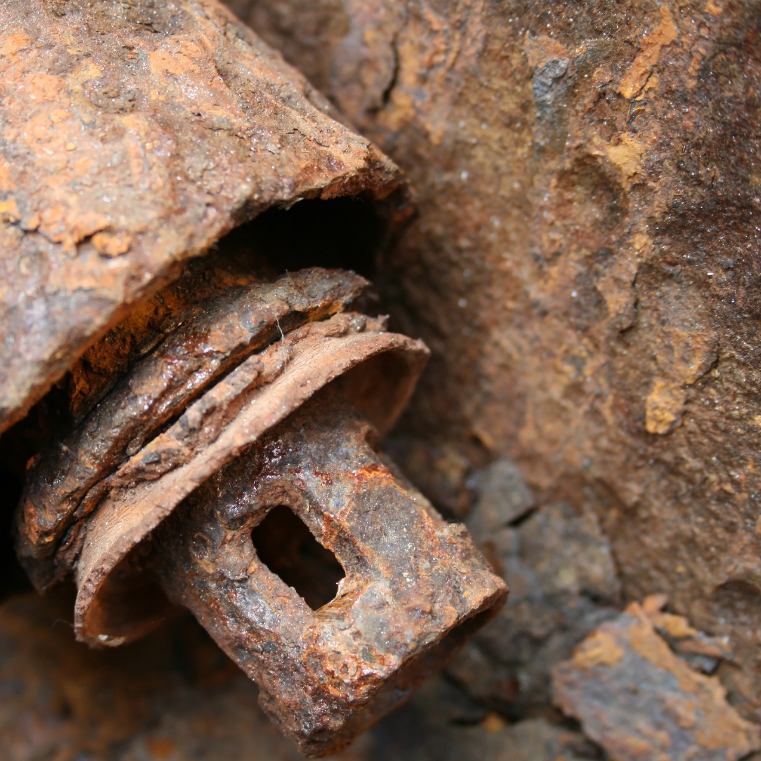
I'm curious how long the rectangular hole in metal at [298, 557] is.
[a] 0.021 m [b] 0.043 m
a
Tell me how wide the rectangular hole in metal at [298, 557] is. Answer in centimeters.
1.1 cm
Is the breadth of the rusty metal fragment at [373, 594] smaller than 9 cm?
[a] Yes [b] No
a
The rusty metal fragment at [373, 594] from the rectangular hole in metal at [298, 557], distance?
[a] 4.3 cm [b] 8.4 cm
a
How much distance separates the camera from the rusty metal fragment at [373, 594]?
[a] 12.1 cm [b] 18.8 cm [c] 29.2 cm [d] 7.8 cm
b
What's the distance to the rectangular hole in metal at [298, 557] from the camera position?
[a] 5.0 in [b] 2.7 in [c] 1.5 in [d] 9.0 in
d
